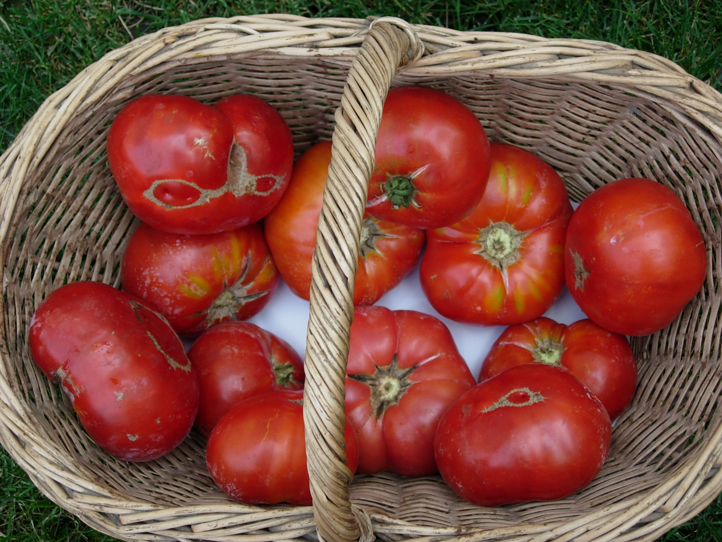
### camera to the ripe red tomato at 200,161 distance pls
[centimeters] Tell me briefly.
Roughly 54.0 centimetres from the viewpoint.

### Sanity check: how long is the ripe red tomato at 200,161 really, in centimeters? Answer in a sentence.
That's around 10.0 centimetres.

